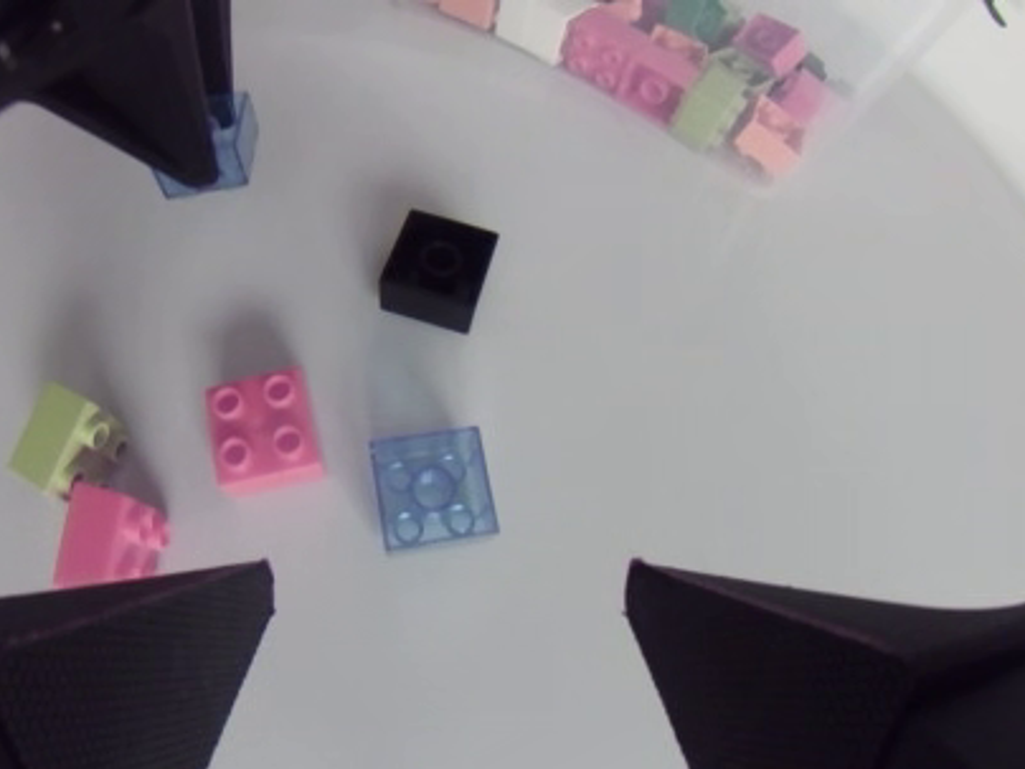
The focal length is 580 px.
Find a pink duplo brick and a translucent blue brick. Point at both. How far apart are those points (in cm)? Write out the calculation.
Pink duplo brick: pixel (770, 39), depth: about 16.3 cm
Translucent blue brick: pixel (437, 508), depth: about 16.1 cm
Gap in the image plane: about 21.7 cm
Depth gap = 16.3 - 16.1 = 0.2 cm
Straight-line distance = sqrt(gap in the image plane^2 + depth gap^2) = sqrt(21.7^2 + 0.2^2) = 21.7 cm
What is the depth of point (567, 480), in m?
0.186
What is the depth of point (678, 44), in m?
0.196
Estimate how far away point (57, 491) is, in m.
0.141
